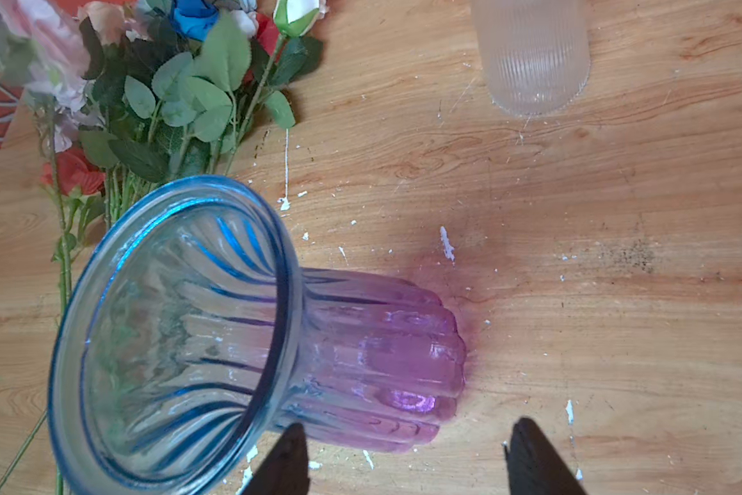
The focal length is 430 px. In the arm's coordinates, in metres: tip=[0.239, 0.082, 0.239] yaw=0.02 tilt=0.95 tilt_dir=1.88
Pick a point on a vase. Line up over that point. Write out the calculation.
Vase: pixel (214, 343)
Going straight down, the gripper lands at: (536, 415)
Error right in the image ≈ -0.112 m
Error up in the image ≈ 0.031 m
Image right, in the arm's axes = (cos(yaw), sin(yaw)) = (cos(0.02), sin(0.02)) = (1.000, 0.020)
Image up, in the arm's axes = (-sin(yaw), cos(yaw)) = (-0.020, 1.000)
Move = error right · image right + error up · image up = -0.112 · (1.000, 0.020) + 0.031 · (-0.020, 1.000) = (-0.113, 0.029) m
New position = tip + move = (0.239, 0.082) + (-0.113, 0.029) = (0.126, 0.111) m
Distance to move = √((-0.113)² + 0.029²) = 0.117 m
Lined up before the move (within 0.02 m)? 0.117 ≥ 0.02, so no
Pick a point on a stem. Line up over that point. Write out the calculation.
Stem: pixel (266, 73)
Going straight down, the gripper lands at: (536, 415)
Error right in the image ≈ -0.229 m
Error up in the image ≈ 0.301 m
Image right, in the arm's axes = (cos(yaw), sin(yaw)) = (cos(0.02), sin(0.02)) = (1.000, 0.020)
Image up, in the arm's axes = (-sin(yaw), cos(yaw)) = (-0.020, 1.000)
Move = error right · image right + error up · image up = -0.229 · (1.000, 0.020) + 0.301 · (-0.020, 1.000) = (-0.235, 0.296) m
New position = tip + move = (0.239, 0.082) + (-0.235, 0.296) = (0.004, 0.378) m
Distance to move = √((-0.235)² + 0.296²) = 0.378 m
Lined up before the move (within 0.02 m)? 0.378 ≥ 0.02, so no
